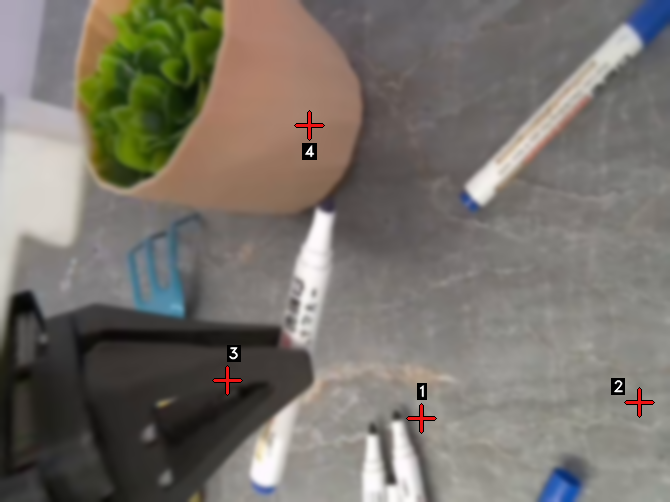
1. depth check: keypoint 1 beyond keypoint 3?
yes
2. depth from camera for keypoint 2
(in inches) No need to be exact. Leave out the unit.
10
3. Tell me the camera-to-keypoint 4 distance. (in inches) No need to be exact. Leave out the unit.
13
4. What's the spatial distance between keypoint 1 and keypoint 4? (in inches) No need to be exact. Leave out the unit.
6
